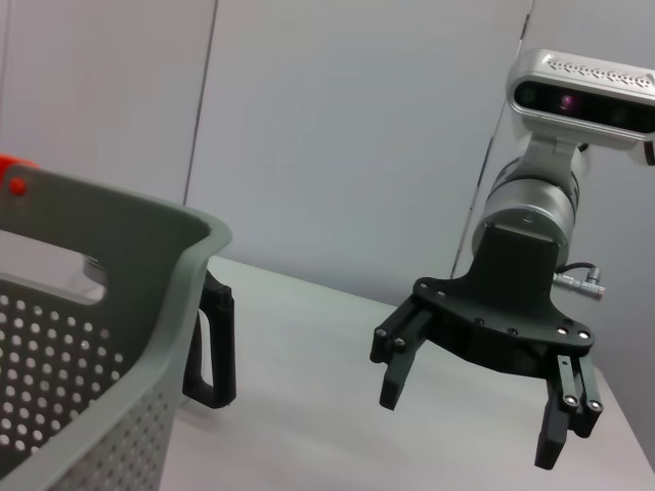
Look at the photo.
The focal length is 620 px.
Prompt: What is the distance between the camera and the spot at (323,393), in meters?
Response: 0.563 meters

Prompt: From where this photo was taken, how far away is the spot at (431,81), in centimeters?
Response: 78.0 centimeters

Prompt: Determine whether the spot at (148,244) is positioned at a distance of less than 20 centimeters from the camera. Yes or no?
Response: No

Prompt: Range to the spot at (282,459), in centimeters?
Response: 45.4 centimeters

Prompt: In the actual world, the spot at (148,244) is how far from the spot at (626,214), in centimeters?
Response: 66.2 centimeters

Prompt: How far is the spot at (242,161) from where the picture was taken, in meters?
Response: 0.847 meters

